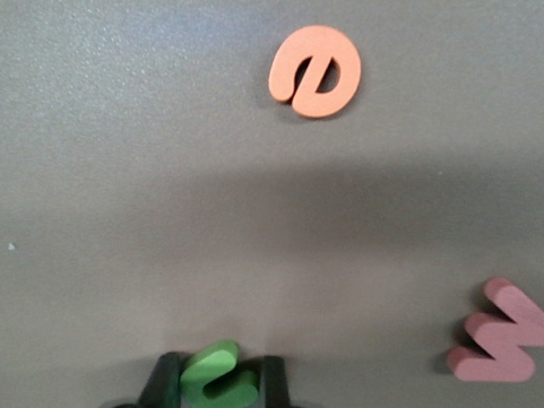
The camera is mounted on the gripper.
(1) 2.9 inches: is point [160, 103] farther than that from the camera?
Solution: yes
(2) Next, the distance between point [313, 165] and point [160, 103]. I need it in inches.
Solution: The distance is about 2.1 inches.
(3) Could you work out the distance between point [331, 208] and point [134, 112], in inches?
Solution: Around 2.8 inches.
